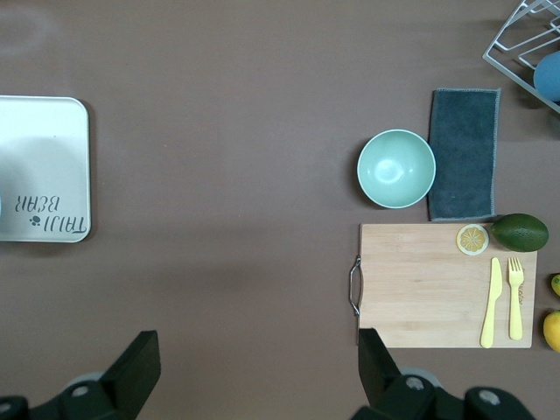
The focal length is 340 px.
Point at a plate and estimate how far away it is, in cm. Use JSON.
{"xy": [44, 129], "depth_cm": 61.1}
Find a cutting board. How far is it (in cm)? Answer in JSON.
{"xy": [424, 290], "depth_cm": 62.7}
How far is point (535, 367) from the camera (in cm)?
64.5
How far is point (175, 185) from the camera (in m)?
0.621
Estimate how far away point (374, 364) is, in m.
0.121
